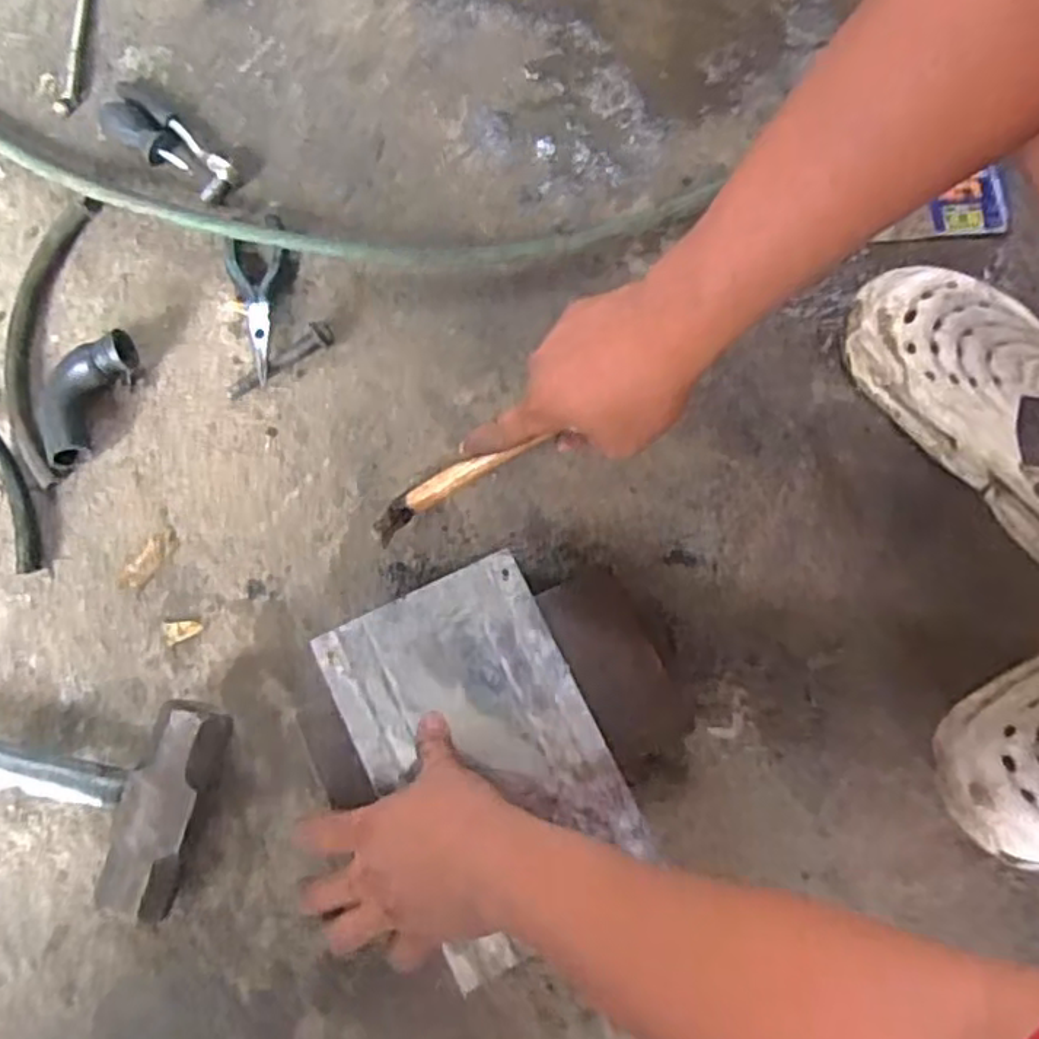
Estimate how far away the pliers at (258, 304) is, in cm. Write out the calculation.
Edge pixels: (280, 247), (260, 387)
Physical size across the line of sight ≈ 12.0 cm
Size in pixels = √((280 - 260)² + (387 - 247)²) = 141 px
Focal length ≈ 830 px
Distance from the camera = focal length × physical size / size in pixels = 830 × 12.0 / 141 = 70.6 cm
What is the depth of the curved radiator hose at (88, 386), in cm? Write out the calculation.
Edge pixels: (128, 335), (46, 463)
Physical size across the line of sight ≈ 12.7 cm
Size in pixels = √((128 - 46)² + (463 - 335)²) = 152 px
Distance from the camera = focal length × physical size / size in pixels = 830 × 12.7 / 152 = 69.3 cm
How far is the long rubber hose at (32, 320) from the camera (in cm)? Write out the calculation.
Edge pixels: (82, 199), (39, 488)
Physical size across the line of sight ≈ 25.0 cm
Size in pixels = √((82 - 39)² + (488 - 199)²) = 292 px
Distance from the camera = focal length × physical size / size in pixels = 830 × 25.0 / 292 = 71.1 cm
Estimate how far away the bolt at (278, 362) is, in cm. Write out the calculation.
Edge pixels: (228, 392), (332, 330)
Physical size across the line of sight ≈ 10.2 cm
Size in pixels = √((332 - 228)² + (392 - 330)²) = 121 px
Distance from the camera = focal length × physical size / size in pixels = 830 × 10.2 / 121 = 70.0 cm
